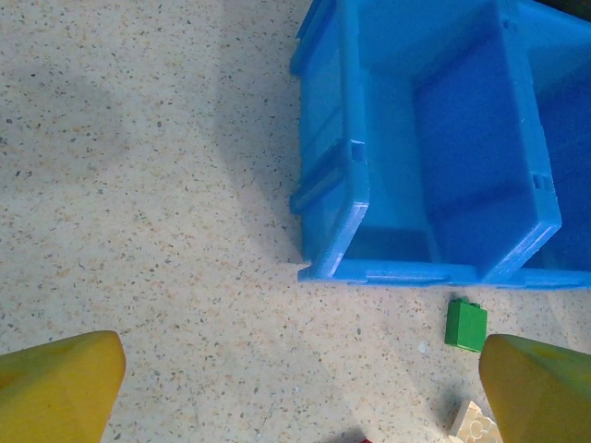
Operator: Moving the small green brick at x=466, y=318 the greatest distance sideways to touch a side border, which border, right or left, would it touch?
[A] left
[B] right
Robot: [A]
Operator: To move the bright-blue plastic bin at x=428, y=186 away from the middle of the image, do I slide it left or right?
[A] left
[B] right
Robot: [B]
